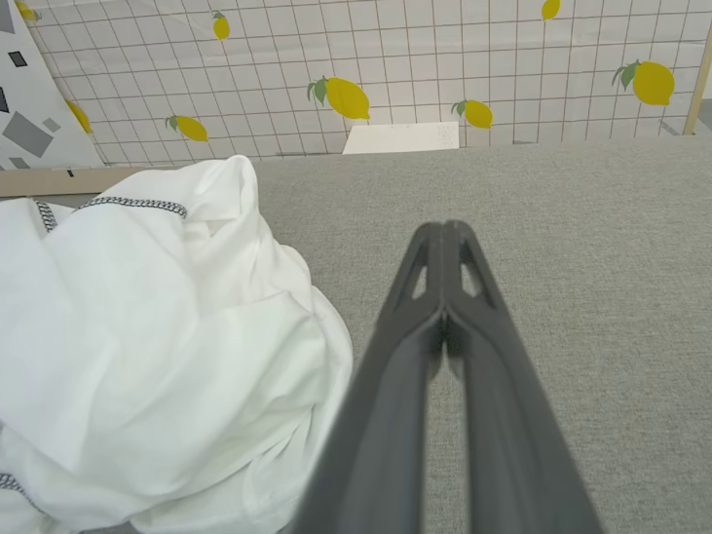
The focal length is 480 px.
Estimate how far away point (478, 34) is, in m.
0.86
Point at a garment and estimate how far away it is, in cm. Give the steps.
Position in the image: (121, 330)
Endpoints: (73, 210), (113, 525)
Size in the image = √((113 - 73)² + (525 - 210)²) = 318 px
True size ≈ 14.2 cm
Depth = focal length · true size / size in the image = 480 · 14.2 / 318 = 21.4 cm
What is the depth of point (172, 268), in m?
0.23
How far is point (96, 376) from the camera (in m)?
0.19
